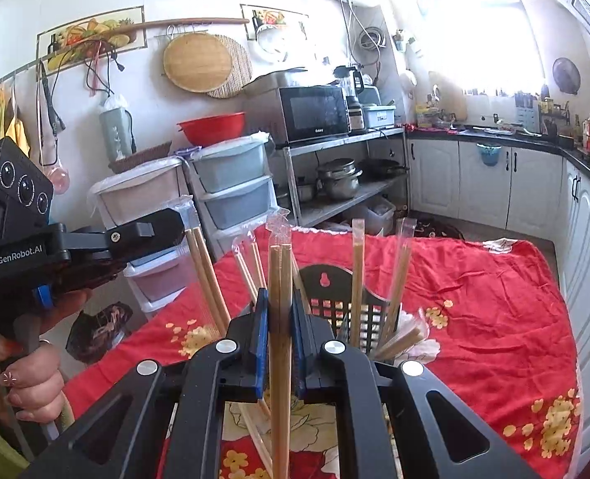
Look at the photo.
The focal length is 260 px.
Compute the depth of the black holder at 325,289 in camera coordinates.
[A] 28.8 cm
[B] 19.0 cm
A
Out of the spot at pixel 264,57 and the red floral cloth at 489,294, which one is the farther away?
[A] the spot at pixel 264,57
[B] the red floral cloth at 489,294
A
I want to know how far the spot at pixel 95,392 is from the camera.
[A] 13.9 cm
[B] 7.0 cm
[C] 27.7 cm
C
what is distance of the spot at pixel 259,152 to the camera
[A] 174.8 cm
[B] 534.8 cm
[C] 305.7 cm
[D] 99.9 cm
D
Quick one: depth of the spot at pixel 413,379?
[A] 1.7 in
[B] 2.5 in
B
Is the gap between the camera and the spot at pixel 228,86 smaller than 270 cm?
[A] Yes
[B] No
A
